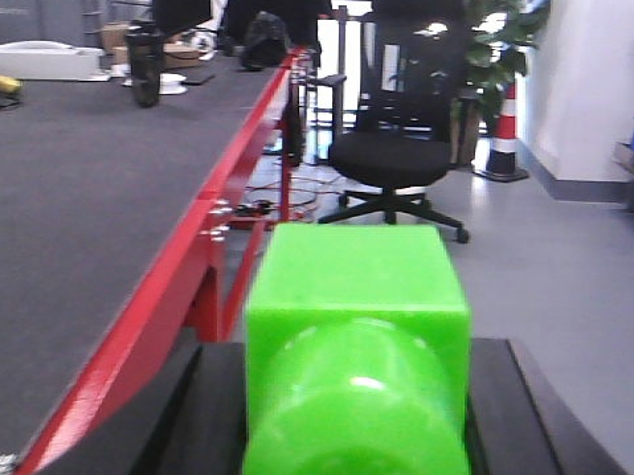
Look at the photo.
sensor-to-point at x=72, y=151 distance (feet): 4
depth at the point at x=11, y=23 (feet): 7
3D distance between the point at x=72, y=151 and the conveyor seen at x=53, y=213 (feet): 1
the conveyor seen at x=53, y=213 distance from lens (feet): 3
the point at x=175, y=84 depth (from camera) (feet): 6
measured depth of the point at x=232, y=21 (feet): 8
